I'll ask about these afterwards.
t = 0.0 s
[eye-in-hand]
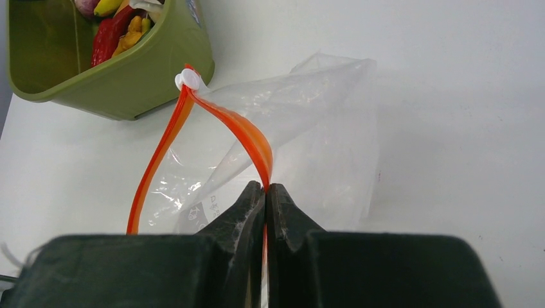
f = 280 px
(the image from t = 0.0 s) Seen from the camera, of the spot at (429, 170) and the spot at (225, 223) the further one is the spot at (429, 170).
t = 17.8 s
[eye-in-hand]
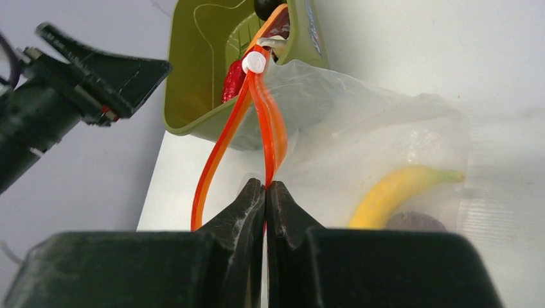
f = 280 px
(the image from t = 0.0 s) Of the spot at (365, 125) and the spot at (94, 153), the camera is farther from the spot at (94, 153).
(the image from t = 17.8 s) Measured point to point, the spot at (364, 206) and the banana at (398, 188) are 4.8 cm apart.
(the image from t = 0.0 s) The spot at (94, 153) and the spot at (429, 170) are 57.9 cm apart.
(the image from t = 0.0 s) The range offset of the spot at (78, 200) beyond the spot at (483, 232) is 18.3 cm.
